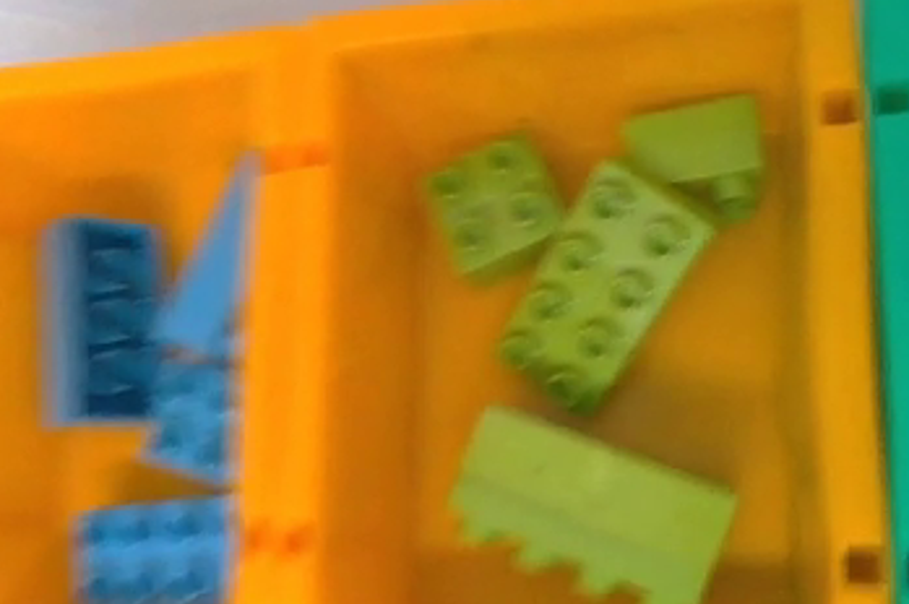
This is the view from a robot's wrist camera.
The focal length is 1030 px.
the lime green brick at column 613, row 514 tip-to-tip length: 0.063 metres
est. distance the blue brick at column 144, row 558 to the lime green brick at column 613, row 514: 0.136 metres
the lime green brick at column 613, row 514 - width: 0.030 metres
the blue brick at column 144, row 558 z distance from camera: 0.300 metres
